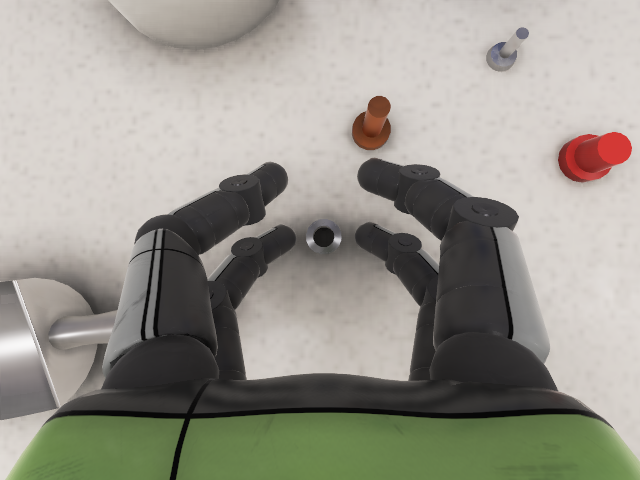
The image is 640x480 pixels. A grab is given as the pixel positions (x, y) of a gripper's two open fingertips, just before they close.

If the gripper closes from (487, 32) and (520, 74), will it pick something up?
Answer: Yes

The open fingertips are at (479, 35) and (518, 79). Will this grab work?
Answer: Yes

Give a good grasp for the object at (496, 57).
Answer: [[485, 38], [522, 67]]

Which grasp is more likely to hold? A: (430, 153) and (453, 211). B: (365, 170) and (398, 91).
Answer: B

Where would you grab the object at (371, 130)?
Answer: [[344, 120], [398, 137]]

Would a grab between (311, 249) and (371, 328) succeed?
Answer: No

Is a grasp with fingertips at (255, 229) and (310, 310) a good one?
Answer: No

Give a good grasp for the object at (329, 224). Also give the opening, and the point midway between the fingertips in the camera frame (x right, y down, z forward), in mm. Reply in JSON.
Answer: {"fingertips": [[292, 251], [354, 223]], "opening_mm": 42, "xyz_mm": [2, -1, 153]}

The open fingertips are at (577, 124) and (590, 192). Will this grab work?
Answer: Yes

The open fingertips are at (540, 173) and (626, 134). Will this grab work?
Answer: Yes

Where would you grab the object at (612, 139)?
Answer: [[568, 121], [601, 197]]

